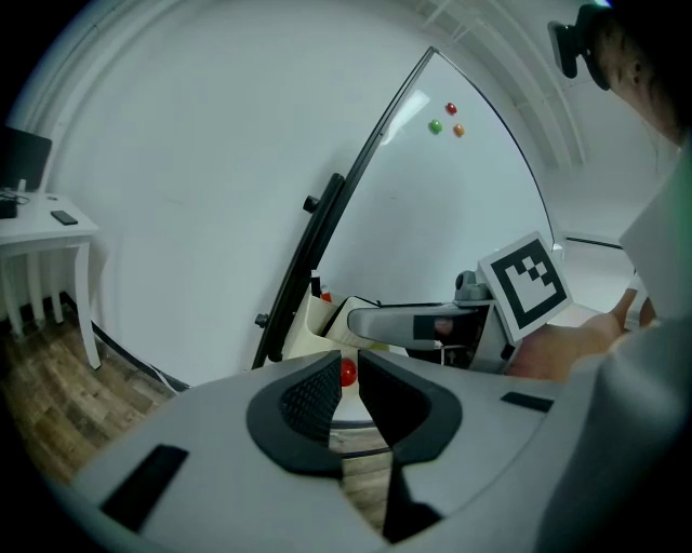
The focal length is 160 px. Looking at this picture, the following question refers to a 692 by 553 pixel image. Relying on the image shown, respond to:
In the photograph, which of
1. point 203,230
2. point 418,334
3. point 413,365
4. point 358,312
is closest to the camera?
point 413,365

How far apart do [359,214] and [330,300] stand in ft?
0.467

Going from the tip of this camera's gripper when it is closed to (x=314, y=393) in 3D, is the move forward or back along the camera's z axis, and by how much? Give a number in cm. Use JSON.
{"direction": "back", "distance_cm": 3.6}

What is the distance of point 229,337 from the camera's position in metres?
0.237

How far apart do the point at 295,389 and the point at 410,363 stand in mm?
62

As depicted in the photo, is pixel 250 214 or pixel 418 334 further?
pixel 250 214

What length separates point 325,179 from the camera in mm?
227

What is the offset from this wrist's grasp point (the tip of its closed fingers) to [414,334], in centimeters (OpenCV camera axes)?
(4.6, -0.5, 1.2)

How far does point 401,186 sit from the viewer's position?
0.258m

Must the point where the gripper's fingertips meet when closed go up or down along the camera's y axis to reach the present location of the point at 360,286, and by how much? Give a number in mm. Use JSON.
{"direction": "up", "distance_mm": 32}

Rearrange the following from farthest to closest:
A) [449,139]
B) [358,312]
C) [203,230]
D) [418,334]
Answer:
[449,139] > [203,230] > [358,312] > [418,334]

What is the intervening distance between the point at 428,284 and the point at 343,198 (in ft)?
0.772

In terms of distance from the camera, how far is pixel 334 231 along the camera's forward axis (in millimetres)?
247

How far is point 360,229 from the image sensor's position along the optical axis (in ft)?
0.841

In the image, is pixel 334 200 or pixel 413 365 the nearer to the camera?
pixel 413 365

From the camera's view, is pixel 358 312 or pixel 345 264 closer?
pixel 358 312

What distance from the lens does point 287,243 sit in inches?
9.17

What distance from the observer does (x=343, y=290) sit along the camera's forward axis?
0.887 ft

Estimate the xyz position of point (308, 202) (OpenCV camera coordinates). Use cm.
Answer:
(-5.7, -10.5, 22.4)

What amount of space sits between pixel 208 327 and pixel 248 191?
0.236 m

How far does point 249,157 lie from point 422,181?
0.295 metres

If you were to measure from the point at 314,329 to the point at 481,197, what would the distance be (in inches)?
18.38

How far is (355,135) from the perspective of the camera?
22.0 cm

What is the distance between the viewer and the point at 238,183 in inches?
7.69

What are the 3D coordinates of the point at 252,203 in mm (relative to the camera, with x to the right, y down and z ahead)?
(-138, -103, 208)

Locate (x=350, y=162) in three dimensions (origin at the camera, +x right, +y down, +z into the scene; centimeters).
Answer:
(0.5, -17.7, 22.9)

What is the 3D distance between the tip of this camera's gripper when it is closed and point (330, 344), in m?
0.070
